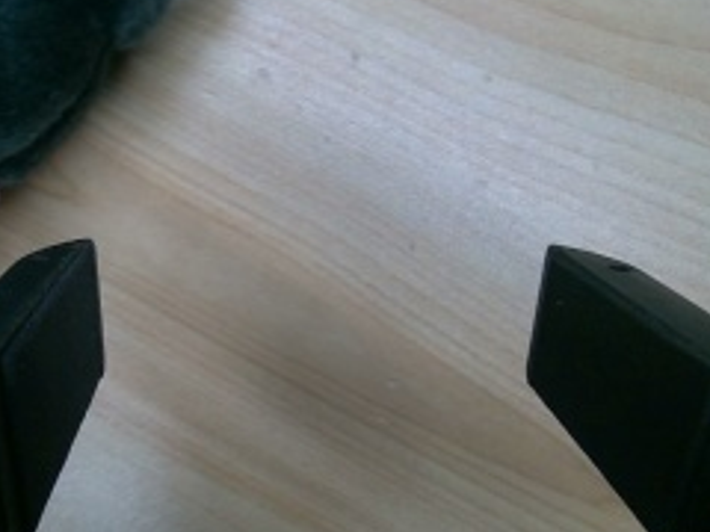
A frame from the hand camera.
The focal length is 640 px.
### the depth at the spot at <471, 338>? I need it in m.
0.156 m.

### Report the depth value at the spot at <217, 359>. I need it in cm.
I'd say 14.6 cm.

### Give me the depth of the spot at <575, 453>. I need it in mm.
It's about 157 mm away.

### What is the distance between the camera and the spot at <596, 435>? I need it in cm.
9.3 cm.

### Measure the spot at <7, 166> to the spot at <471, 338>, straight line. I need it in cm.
Looks like 11.0 cm.

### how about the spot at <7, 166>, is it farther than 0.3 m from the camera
no

